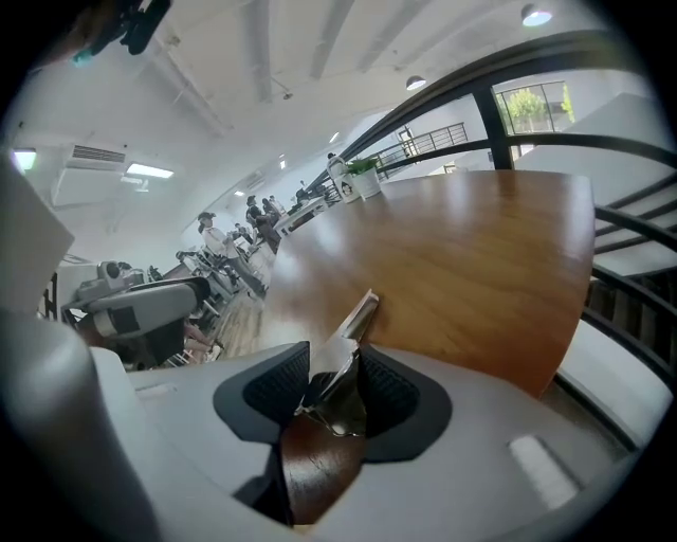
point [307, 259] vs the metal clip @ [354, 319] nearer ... metal clip @ [354, 319]
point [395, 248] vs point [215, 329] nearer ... point [395, 248]
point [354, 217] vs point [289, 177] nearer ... point [354, 217]
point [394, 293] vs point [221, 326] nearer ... point [394, 293]
